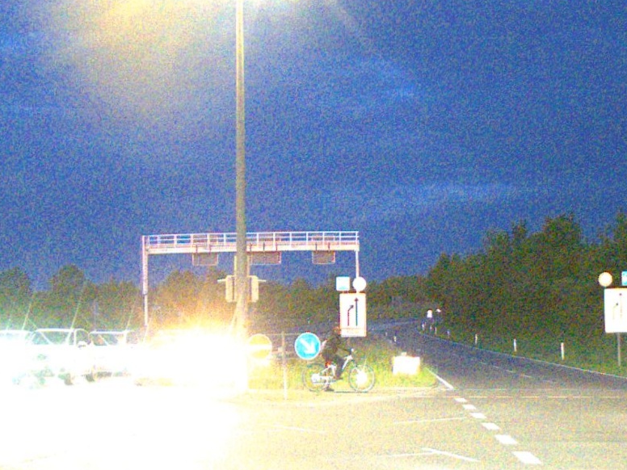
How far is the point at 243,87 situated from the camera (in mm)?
33360

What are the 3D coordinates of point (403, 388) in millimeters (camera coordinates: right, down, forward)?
(2479, 4037, 35788)

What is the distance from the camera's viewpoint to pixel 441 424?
22529mm

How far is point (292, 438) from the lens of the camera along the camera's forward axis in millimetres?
19869

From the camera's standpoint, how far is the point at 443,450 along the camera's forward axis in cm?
1781

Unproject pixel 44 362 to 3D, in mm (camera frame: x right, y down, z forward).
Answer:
(-8040, 3655, 39541)

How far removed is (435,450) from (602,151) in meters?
46.6

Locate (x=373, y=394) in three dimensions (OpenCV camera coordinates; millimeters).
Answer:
(1478, 3754, 32038)

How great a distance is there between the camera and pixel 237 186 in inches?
1301

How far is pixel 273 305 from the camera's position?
100ft

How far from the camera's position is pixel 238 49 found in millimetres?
33320

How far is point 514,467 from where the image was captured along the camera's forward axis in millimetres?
15589

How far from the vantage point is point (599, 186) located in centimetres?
6214
